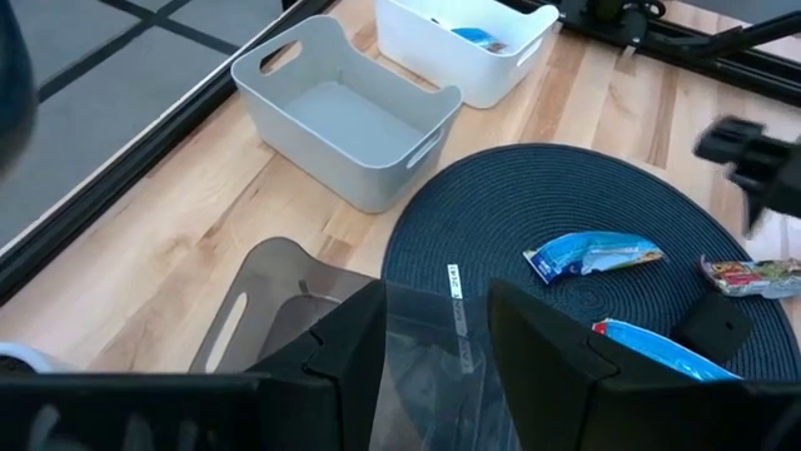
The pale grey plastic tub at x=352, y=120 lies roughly 0.385 m from the fingertips.
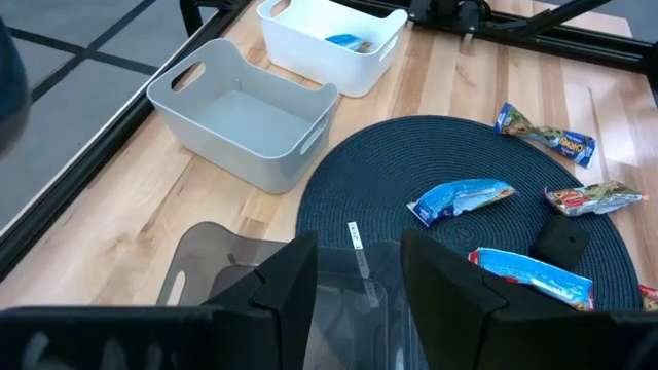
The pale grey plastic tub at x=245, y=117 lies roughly 0.395 m from the fingertips.
